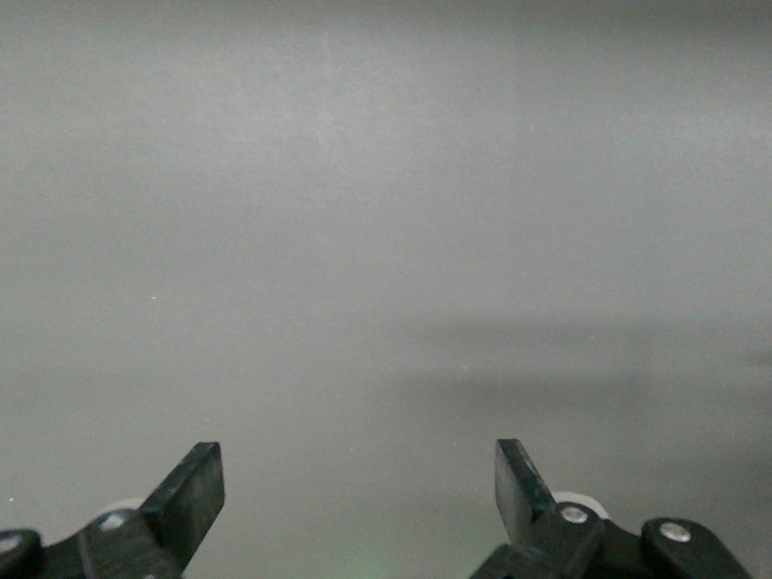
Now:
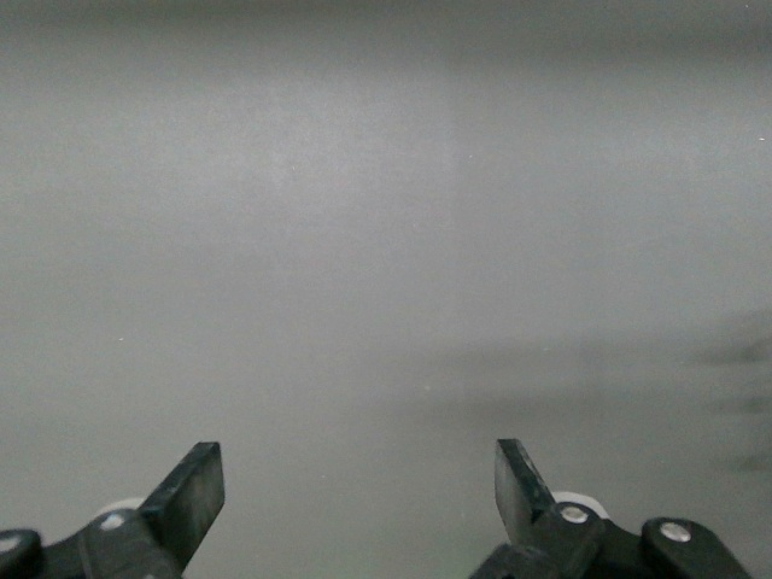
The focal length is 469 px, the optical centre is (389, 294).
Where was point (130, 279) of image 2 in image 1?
[165, 236]
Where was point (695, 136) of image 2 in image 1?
out of view
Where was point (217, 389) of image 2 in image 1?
[250, 355]
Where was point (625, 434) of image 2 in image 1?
[664, 428]
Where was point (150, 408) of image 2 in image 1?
[180, 369]
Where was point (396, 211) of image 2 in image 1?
[448, 182]
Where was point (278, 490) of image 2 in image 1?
[305, 459]
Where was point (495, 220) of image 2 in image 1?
[552, 198]
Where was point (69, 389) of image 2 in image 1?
[99, 345]
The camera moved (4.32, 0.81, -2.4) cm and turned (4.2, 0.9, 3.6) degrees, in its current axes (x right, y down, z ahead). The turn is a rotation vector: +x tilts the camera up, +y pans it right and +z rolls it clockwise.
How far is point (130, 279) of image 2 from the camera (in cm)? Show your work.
Match in image 1: (165, 236)
Lens distortion: small
With the camera's turn undone = (165, 236) rotated by (-4.2, -0.9, -3.6) degrees = (155, 285)
Parallax in x = 155 − 130 = 25 px
Pixels from centre = 155 − 389 = -234 px
Depth = (focal length × move right − pixels from centre × move ahead) / parallax = (469 × 4.32 − (-234) × (-2.4)) / 25 = (2026.08 − 561.6) / 25 = 1464.48 / 25 = 58.6 cm
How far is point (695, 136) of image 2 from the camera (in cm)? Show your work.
Match in image 1: out of view, so can't triangulate
Depth by eye ≈ 55.1 cm
